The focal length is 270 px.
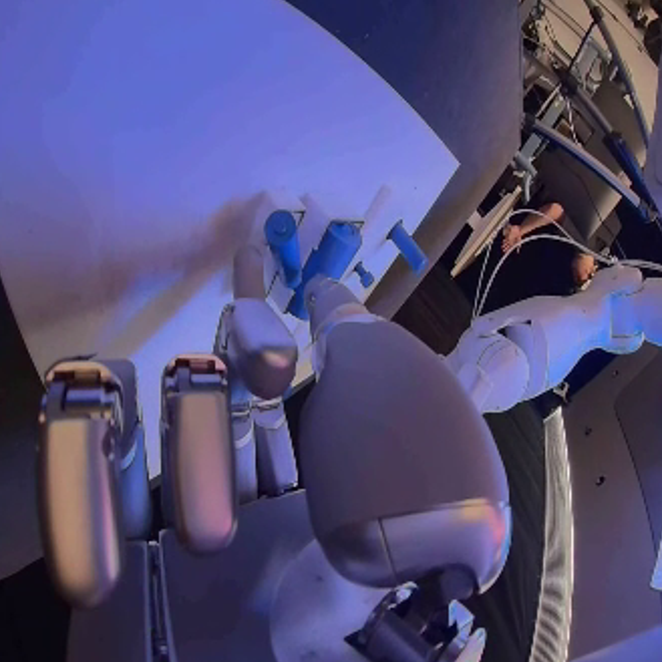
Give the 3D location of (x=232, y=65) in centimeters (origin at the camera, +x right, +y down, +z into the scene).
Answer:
(-3.0, -7.2, 7.1)

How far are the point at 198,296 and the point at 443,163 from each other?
266 mm

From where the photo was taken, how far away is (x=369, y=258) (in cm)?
27.4

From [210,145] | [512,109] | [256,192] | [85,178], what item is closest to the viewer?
[85,178]

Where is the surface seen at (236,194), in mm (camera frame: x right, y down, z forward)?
(-41, -49, 109)

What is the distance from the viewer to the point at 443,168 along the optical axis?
0.893ft

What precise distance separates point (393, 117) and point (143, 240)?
15.2 centimetres

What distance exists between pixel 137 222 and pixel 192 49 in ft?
0.172

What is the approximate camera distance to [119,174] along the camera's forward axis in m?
0.065

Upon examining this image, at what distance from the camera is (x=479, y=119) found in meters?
0.254

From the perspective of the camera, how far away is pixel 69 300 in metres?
0.073

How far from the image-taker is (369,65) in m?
0.111

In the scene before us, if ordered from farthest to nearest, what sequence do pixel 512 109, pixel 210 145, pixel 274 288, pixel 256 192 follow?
1. pixel 512 109
2. pixel 274 288
3. pixel 256 192
4. pixel 210 145

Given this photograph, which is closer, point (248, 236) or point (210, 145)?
point (210, 145)

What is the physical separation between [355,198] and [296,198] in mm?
62

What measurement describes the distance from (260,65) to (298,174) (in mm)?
54

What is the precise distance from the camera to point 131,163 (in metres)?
0.066

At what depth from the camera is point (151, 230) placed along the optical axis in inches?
3.45

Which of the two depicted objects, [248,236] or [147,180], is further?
[248,236]

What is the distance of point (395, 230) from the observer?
256 mm

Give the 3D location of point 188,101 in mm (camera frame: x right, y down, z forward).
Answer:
(-44, -60, 68)

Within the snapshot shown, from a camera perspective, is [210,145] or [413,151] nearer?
[210,145]
